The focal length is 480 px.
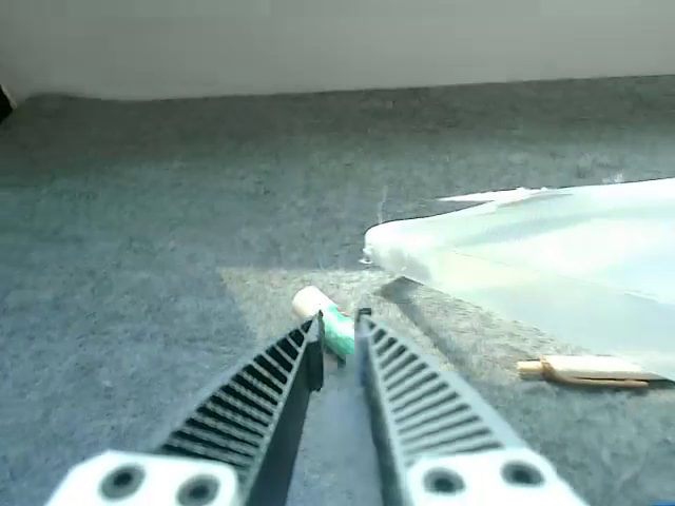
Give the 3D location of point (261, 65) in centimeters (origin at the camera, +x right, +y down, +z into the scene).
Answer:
(-7.5, -18.3, 47.1)

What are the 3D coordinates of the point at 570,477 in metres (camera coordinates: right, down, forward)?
(0.104, 0.100, 0.213)

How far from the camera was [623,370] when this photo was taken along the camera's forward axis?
0.769 ft

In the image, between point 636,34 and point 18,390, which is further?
point 636,34

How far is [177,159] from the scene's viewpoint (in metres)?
0.425

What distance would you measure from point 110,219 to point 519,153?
32.5 cm

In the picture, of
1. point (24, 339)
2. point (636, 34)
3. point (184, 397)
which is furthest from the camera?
point (636, 34)

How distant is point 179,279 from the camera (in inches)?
12.76

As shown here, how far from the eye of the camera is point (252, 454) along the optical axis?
0.272 feet

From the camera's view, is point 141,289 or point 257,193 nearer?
point 141,289

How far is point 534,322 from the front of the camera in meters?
0.268

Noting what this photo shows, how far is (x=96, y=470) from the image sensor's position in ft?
0.241

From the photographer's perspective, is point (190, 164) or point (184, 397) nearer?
point (184, 397)

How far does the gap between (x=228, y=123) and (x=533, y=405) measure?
358mm

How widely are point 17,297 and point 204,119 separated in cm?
23.0

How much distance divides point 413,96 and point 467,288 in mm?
236

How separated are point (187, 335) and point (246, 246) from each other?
3.05 inches

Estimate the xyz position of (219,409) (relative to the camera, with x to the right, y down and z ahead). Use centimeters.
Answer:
(-2.3, 3.1, 9.4)

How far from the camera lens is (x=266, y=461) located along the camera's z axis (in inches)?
3.31

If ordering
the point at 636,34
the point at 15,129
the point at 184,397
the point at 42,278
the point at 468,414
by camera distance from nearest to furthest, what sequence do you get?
the point at 468,414 → the point at 184,397 → the point at 42,278 → the point at 636,34 → the point at 15,129

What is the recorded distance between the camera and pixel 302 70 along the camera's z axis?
469 millimetres

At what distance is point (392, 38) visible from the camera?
435mm

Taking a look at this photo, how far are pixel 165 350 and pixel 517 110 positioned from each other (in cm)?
33.9
